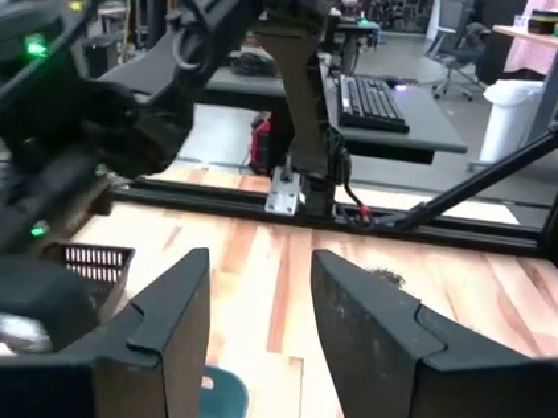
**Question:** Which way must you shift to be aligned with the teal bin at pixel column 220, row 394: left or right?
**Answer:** left

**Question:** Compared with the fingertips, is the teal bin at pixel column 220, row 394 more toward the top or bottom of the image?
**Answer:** bottom

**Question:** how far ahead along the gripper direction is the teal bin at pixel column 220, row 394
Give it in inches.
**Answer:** about 7.7 in

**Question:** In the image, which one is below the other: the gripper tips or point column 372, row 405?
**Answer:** point column 372, row 405

